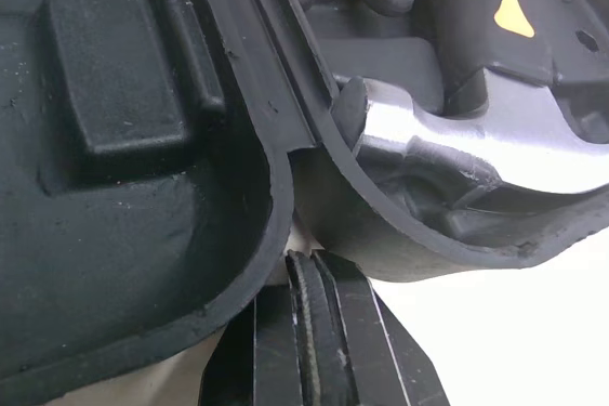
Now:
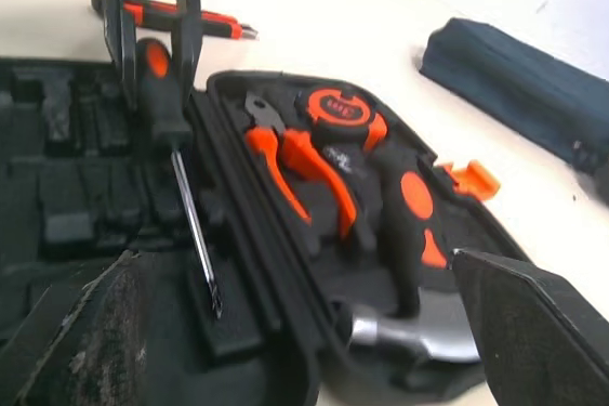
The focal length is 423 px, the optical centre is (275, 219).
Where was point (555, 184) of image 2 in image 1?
out of view
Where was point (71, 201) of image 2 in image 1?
out of view
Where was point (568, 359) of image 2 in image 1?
on the gripper
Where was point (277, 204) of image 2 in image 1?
out of view
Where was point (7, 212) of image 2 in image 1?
out of view
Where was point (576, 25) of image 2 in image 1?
out of view
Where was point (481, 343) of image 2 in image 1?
on the gripper
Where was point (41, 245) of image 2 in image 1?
out of view
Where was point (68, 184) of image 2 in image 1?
out of view
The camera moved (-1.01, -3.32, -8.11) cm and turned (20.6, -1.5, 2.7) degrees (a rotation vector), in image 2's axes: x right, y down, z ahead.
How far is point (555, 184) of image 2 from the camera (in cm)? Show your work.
In image 1: out of view, so can't triangulate
Estimated depth: about 36.5 cm
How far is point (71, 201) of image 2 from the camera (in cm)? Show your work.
In image 1: out of view, so can't triangulate
Estimated depth: about 19.0 cm
